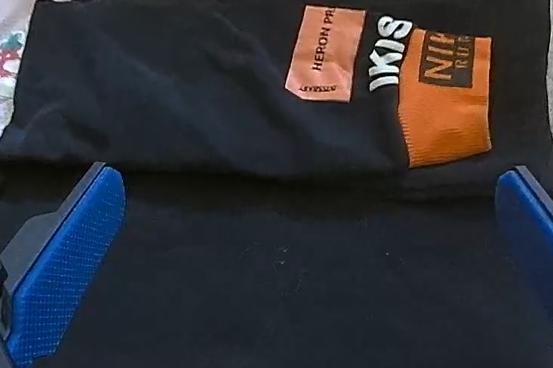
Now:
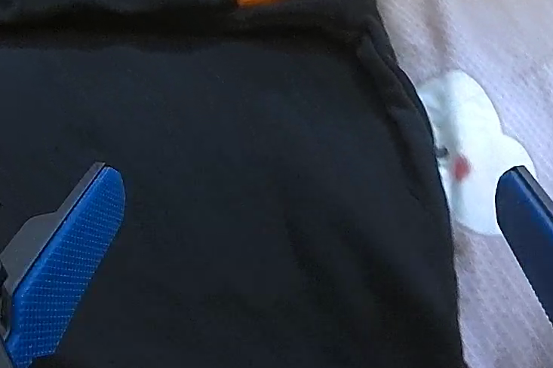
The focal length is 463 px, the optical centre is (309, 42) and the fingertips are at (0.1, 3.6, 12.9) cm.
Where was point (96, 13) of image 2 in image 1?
[229, 173]
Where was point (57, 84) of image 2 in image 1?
[185, 260]
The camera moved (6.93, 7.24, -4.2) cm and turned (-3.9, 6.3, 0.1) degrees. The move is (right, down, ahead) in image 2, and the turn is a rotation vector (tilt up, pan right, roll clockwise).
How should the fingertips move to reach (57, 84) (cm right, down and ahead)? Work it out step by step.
Same point in image 1: (185, 260)
Lens distortion: too large to triangulate
Depth ≈ 25.5 cm
Right of the camera ≈ -15.6 cm
Down from the camera ≈ 2.6 cm
From the fingertips = (right, down, depth) - fingertips = (-15.6, 2.6, 25.5) - (0.1, 3.6, 12.9) = (-15.7, -1.0, 12.6) cm
Would the fingertips close on that exact spot? no
